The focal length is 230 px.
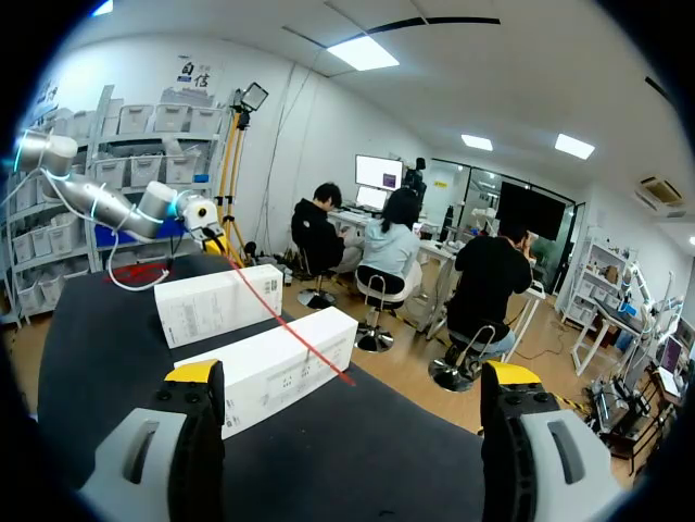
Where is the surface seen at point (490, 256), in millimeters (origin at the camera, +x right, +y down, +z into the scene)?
(766, -54, 1116)

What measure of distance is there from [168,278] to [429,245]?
1.74 meters

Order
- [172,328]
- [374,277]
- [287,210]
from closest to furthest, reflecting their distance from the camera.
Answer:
[172,328], [374,277], [287,210]

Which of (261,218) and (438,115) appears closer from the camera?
(261,218)

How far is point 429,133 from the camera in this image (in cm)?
410.5

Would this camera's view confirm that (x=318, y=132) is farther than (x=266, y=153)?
Yes

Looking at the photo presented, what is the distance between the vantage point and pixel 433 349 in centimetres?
171.7

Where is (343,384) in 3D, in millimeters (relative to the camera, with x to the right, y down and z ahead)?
(-16, 205, 359)

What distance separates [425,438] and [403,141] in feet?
16.35

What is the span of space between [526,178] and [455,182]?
189.2 cm

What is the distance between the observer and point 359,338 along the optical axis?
1.68 m

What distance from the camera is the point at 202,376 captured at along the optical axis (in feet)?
0.23

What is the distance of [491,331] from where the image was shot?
3.467ft

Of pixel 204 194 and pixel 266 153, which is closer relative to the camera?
pixel 204 194

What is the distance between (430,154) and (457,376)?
5595mm

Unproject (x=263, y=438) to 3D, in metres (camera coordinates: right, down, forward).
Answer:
(-0.122, 0.234, 0.227)

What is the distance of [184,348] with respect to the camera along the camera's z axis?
32.8cm

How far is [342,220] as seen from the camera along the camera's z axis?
222.2cm

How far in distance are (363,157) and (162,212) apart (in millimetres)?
2326

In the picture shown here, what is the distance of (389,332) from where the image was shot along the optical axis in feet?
6.17

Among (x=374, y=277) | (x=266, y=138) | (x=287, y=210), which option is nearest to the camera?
(x=374, y=277)

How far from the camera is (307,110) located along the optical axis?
2.44 metres

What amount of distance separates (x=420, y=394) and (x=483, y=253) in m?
0.94
